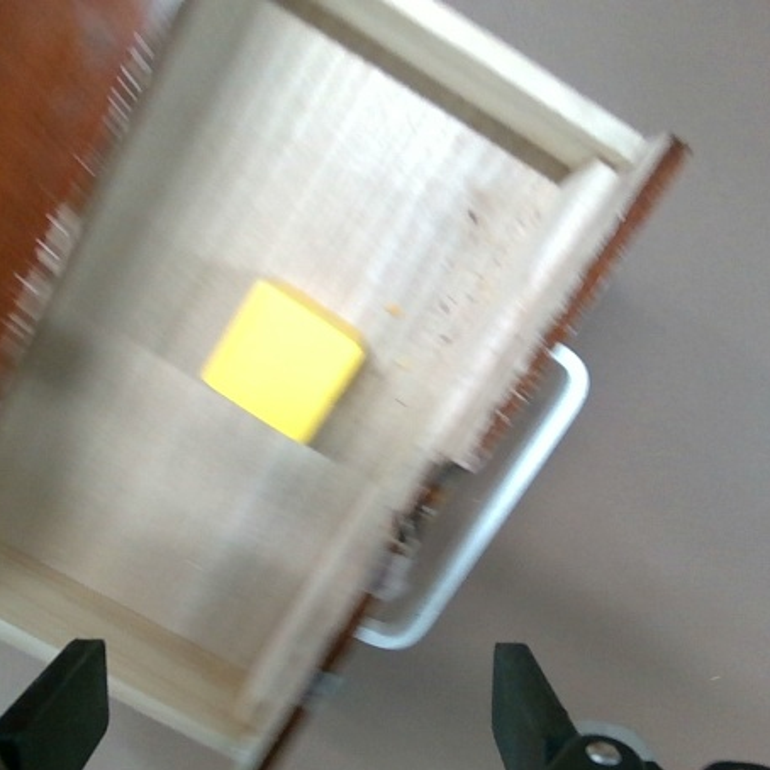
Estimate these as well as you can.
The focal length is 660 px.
Hand cam up/down from the gripper axis for the yellow block ... up
the yellow block left-right offset from the jaws ... 1.2 cm to the left
the handle horizontal side vs hand ... right
the yellow block approach depth from the gripper tips ... 11.2 cm
fingers to the handle forward along the gripper's pointing direction ... 15.0 cm
